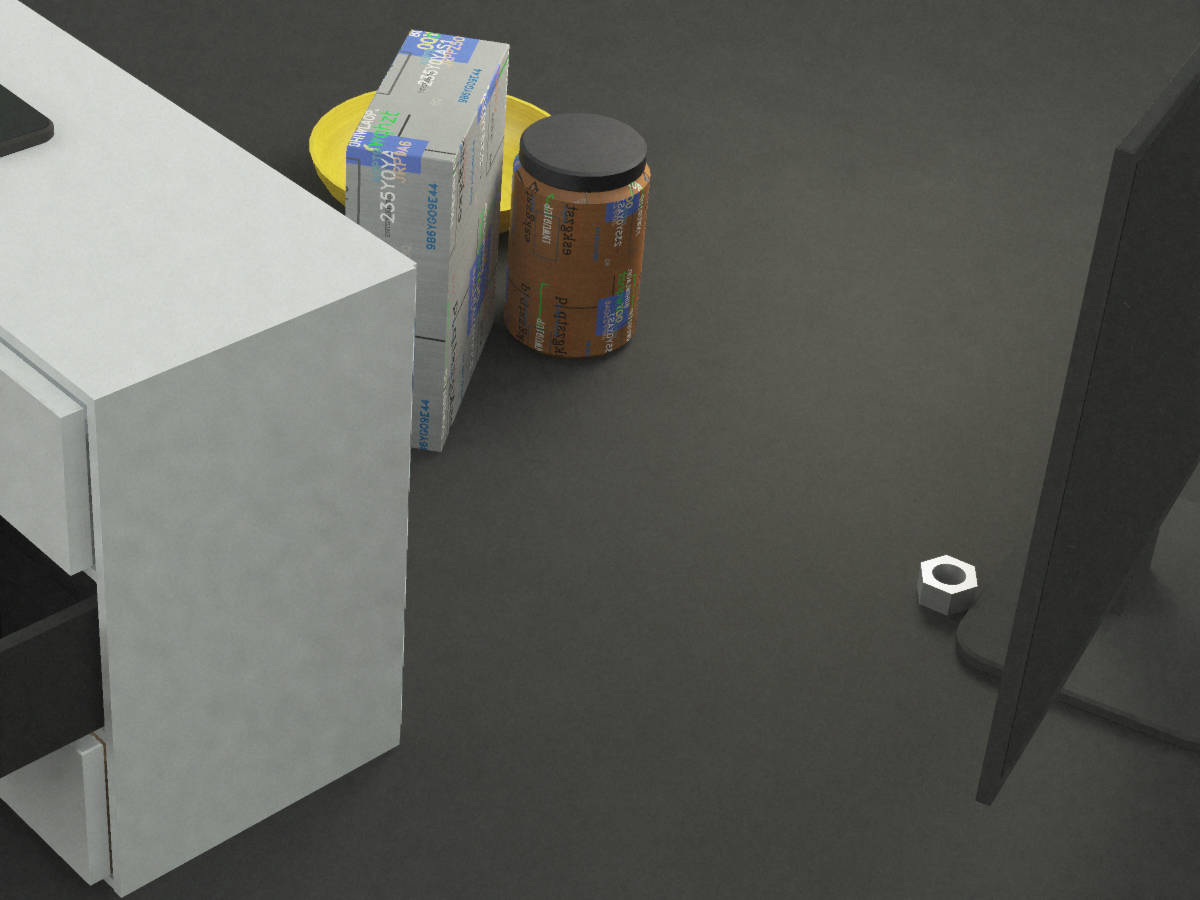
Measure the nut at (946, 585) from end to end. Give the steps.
Actual size ≈ 3.4 cm
Opposite edges: (918, 579), (975, 591)
Size in pixels = √((975 − 918)² + (591 − 579)²) = 58 px
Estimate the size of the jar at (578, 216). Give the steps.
Actual size ≈ 16.2 cm
Opposite edges: (570, 358), (584, 113)
Size in pixels = √((584 − 570)² + (358 − 113)²) = 245 px
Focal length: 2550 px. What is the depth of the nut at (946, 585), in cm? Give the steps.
Distance from the camera = focal length × actual size / size in pixels = 2550 × 3.4 / 58 = 149.5 cm
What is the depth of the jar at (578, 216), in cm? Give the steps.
Distance from the camera = focal length × actual size / size in pixels = 2550 × 16.2 / 245 = 168.6 cm
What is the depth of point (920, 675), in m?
1.462
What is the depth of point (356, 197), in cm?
150.7
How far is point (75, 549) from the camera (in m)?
1.150
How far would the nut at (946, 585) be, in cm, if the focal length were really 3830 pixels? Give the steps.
Distance from the camera = focal length × actual size / size in pixels = 3830 × 3.4 / 58 = 224.5 cm
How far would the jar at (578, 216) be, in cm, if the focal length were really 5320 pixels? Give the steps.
Distance from the camera = focal length × actual size / size in pixels = 5320 × 16.2 / 245 = 351.8 cm
